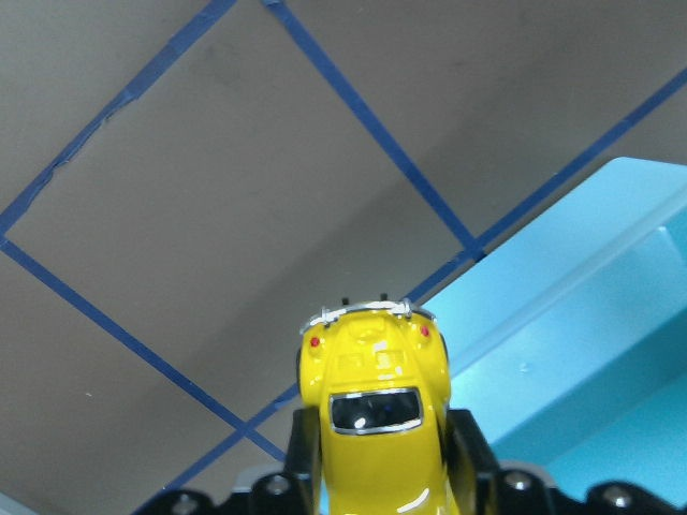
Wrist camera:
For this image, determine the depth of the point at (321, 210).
approx. 14.0 inches
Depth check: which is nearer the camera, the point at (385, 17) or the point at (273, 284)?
the point at (385, 17)
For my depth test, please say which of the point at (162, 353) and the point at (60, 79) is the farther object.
the point at (162, 353)
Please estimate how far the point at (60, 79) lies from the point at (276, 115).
approx. 5.2 inches
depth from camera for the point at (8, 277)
approx. 13.8 inches
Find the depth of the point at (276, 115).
approx. 12.9 inches
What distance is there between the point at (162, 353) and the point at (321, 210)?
approx. 6.5 inches
